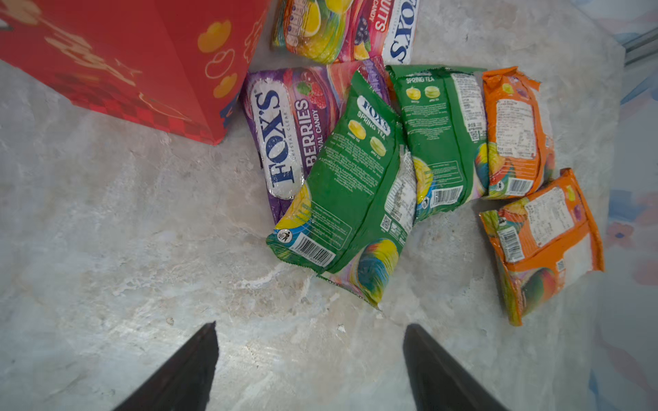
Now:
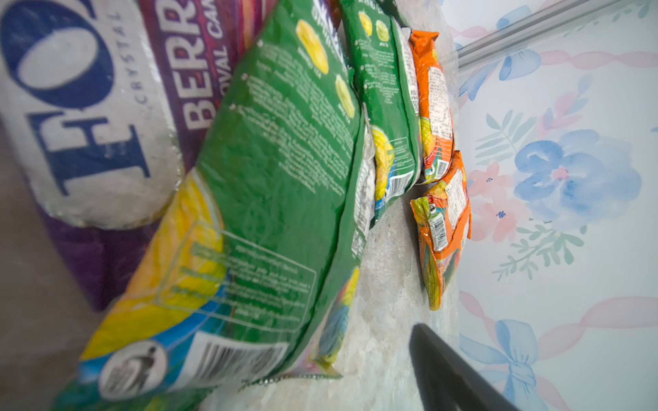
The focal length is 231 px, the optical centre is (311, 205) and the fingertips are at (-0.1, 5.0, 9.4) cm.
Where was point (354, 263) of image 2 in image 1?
[384, 236]
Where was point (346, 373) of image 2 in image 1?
[392, 321]
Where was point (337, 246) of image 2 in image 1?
[365, 219]
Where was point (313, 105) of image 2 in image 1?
[354, 154]
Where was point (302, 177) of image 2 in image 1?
[345, 184]
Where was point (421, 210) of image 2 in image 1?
[490, 222]
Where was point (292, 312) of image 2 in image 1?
[336, 239]
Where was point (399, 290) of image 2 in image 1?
[462, 289]
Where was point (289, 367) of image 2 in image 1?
[337, 271]
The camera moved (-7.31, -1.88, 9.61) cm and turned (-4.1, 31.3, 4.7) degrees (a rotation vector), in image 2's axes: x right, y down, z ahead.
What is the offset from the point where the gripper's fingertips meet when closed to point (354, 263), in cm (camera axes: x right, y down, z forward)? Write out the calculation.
Match in image 1: (384, 236)
Lens distortion: small
Without the rotation = (384, 236) rotated by (4.1, -31.3, -4.7) degrees = (256, 218)
Disparity in x = 256 - 354 = -98 px
Pixels from centre = 256 - 311 = -55 px
Depth = (focal length · move right - pixels from centre · move ahead) / disparity = (231 · (-7.31) - (-55) · 9.61) / (-98) = (-1688.61 - (-528.55)) / (-98) = -1160.06 / (-98) = 11.8 cm
Right of the camera ≈ 2.2 cm
Down from the camera ≈ 2.8 cm
From the fingertips = (right, down, depth) - fingertips = (2.2, 2.8, 11.8) - (-0.1, 5.0, 9.4) = (2.3, -2.2, 2.4) cm
Between the fingers? no
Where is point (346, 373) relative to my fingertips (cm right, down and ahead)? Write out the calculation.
Match in image 1: (392, 321)
Lens distortion: small
Without the rotation = (392, 321) rotated by (4.1, -31.3, -4.7) degrees = (270, 295)
Disparity in y = 295 - 373 = -78 px
Pixels from centre = 295 - 205 = 90 px
Depth = (focal length · move down - pixels from centre · move ahead) / disparity = (231 · (-1.88) - 90 · 9.61) / (-78) = (-434.28 - 864.9) / (-78) = -1299.18 / (-78) = 16.7 cm
Right of the camera ≈ 2.6 cm
Down from the camera ≈ 11.4 cm
From the fingertips = (right, down, depth) - fingertips = (2.6, 11.4, 16.7) - (-0.1, 5.0, 9.4) = (2.7, 6.4, 7.3) cm
Between the fingers? no
